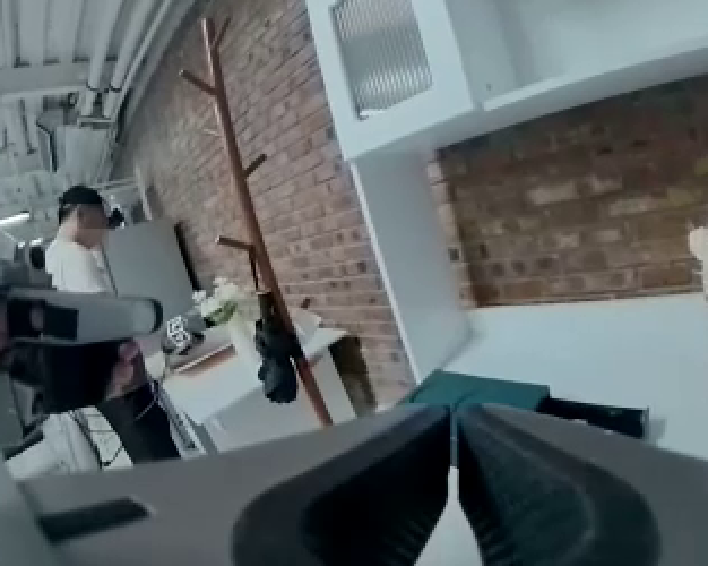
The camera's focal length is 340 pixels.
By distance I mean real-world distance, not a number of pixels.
Judging from the image, how far is the spot at pixel (191, 150) from the spot at pixel (265, 410)? A rough figure will do.
Answer:
A string stretched from the spot at pixel (191, 150) to the spot at pixel (265, 410) would measure 160 centimeters.
Compare the spot at pixel (311, 123) with the spot at pixel (288, 177): which one is closer to the camera?
Answer:
Comparing the spot at pixel (311, 123) and the spot at pixel (288, 177), the smaller distance from the camera belongs to the spot at pixel (311, 123).
Length of the straight line joining the spot at pixel (311, 123) and the spot at pixel (166, 302)? A rough figure will do.
Answer:
Going straight from the spot at pixel (311, 123) to the spot at pixel (166, 302) covers 179 centimeters.
